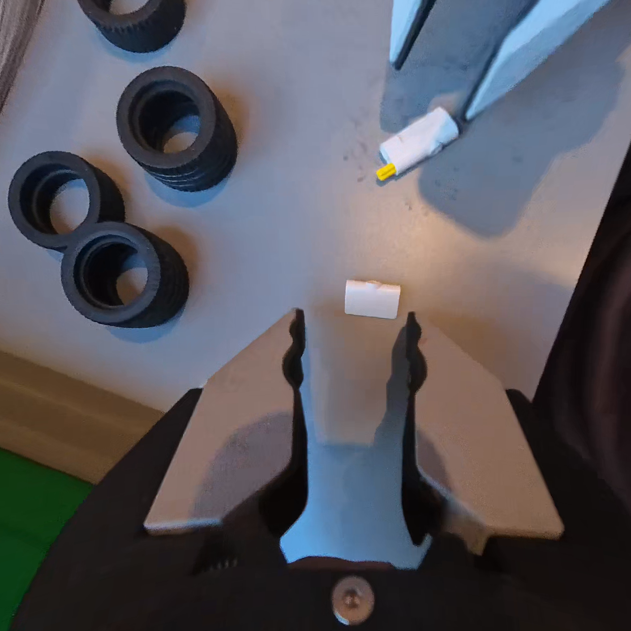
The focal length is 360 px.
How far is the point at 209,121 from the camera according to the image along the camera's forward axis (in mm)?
159

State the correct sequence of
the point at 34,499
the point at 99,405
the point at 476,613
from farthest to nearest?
1. the point at 99,405
2. the point at 34,499
3. the point at 476,613

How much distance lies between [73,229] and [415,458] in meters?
0.190

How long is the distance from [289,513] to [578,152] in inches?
7.47

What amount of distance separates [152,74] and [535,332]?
0.195 m

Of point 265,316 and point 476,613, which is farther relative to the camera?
point 265,316

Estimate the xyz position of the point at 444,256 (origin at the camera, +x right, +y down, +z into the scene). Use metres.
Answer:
(0.061, -0.026, 0.163)

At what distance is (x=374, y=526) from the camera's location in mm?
156

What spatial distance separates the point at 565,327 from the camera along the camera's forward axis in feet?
0.629

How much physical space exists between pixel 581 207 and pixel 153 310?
193mm

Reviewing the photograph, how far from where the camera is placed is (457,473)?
6.6cm

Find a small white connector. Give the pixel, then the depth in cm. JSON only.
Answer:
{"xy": [372, 298], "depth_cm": 15.9}

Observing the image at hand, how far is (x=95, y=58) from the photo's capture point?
0.639ft

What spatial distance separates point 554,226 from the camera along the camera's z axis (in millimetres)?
156

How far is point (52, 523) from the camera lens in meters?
0.138

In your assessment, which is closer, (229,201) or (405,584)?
(405,584)

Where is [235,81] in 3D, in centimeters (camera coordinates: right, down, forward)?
(-3.5, -10.7, 18.4)

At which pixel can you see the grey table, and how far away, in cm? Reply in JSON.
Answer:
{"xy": [299, 57], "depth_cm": 18.1}

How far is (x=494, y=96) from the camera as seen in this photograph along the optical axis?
136mm
